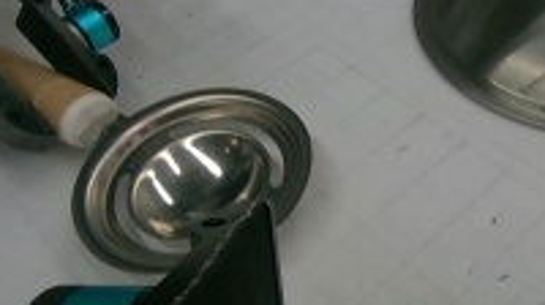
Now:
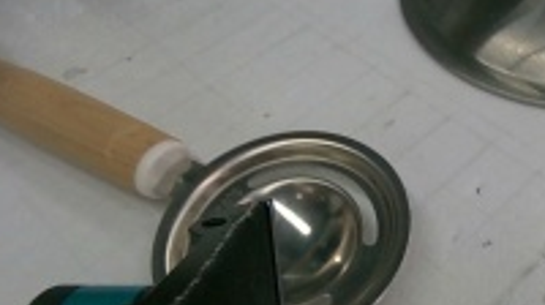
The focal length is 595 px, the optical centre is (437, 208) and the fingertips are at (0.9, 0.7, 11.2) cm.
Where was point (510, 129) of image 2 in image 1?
[527, 156]
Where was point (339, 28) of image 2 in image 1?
[352, 48]
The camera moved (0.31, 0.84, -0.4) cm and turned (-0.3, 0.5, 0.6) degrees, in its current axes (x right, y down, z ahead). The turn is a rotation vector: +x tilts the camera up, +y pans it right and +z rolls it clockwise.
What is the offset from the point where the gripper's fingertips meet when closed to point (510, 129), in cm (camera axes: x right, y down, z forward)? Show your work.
Match in image 1: (527, 156)
Lens distortion: small
With the camera's turn undone = (527, 156) rotated by (0.3, -0.5, -0.6) degrees = (521, 152)
Disparity in y = 152 − 129 = 23 px
Pixels from centre = 152 − 208 = -56 px
Depth = (focal length × move down − pixels from centre × move ahead) ÷ disparity = (595 × 0.84 − (-56) × (-0.4)) ÷ 23 = (499.8 − 22.4) ÷ 23 = 477.4 ÷ 23 = 20.8 cm
Right of the camera = (x − centre x) × depth ÷ focal length = (510 − 437) × 20.8 ÷ 595 = 2.6 cm
Down from the camera = (y − centre y) × depth ÷ focal length = (129 − 208) × 20.8 ÷ 595 = -2.8 cm
Offset = (right, down, depth) − fingertips = (2.6, -2.8, 20.8) − (0.9, 0.7, 11.2) = (1.7, -3.5, 9.6) cm
Would the fingertips close on that exact spot? no
